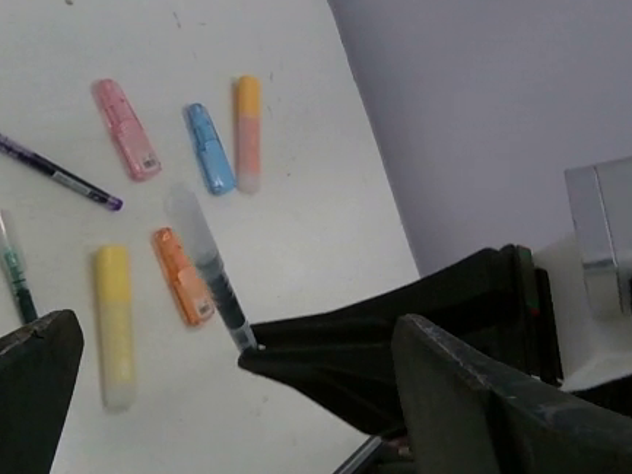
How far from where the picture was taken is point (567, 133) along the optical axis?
2.283 ft

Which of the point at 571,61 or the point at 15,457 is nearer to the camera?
the point at 15,457

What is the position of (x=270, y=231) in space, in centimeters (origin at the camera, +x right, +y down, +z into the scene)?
(-4.6, -0.5, 57.5)

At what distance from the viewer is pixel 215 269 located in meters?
0.213

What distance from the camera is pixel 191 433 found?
452 mm

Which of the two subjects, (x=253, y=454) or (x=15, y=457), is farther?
(x=253, y=454)

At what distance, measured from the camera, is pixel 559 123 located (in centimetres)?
69.7

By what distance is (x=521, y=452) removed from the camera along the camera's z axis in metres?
0.080

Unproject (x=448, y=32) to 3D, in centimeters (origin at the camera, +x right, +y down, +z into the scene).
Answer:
(16.2, -25.1, 73.6)

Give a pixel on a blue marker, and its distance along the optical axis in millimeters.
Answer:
[210,148], 518 millimeters

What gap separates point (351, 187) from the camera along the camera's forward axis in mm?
700

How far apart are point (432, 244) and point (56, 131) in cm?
54.5

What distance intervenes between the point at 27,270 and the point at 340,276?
1.165 feet

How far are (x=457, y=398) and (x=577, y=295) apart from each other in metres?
0.137

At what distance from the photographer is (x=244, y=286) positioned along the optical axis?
0.532 m

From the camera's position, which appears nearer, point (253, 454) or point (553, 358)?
point (553, 358)

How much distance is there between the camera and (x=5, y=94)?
15.30 inches

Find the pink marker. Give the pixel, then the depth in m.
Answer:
(127, 127), 0.452 m

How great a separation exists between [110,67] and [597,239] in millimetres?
404
